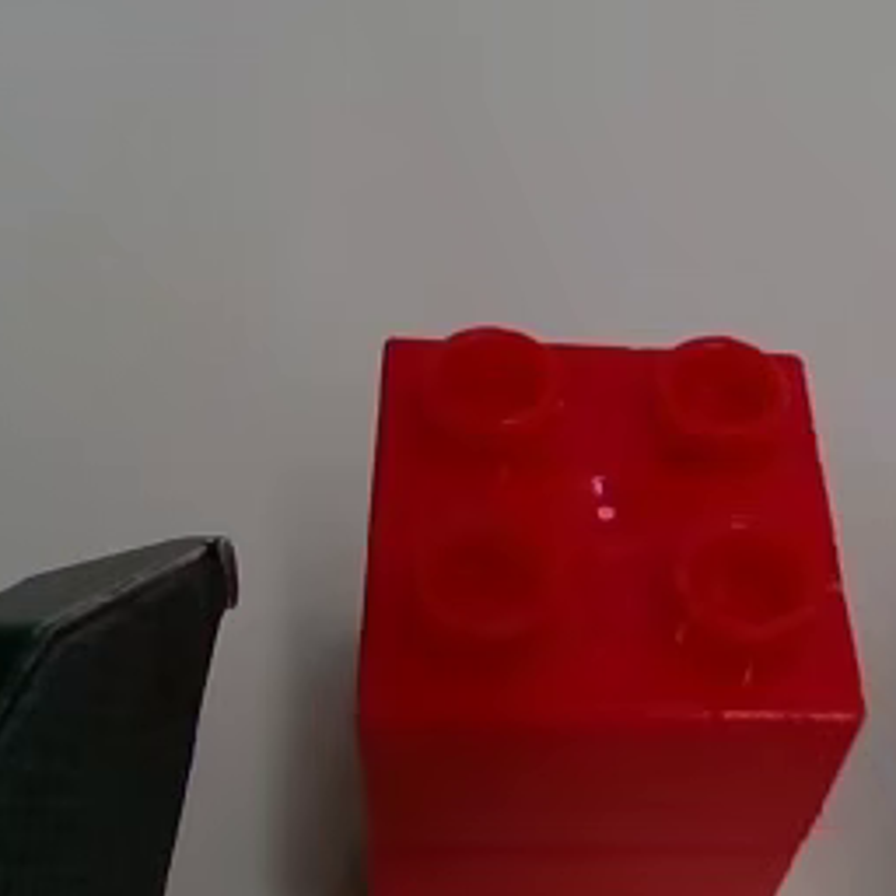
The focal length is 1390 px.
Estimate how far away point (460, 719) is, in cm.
8.6
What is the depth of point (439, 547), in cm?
9.0
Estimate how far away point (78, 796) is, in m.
0.073
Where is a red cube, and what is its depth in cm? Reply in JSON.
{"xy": [603, 631], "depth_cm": 9.1}
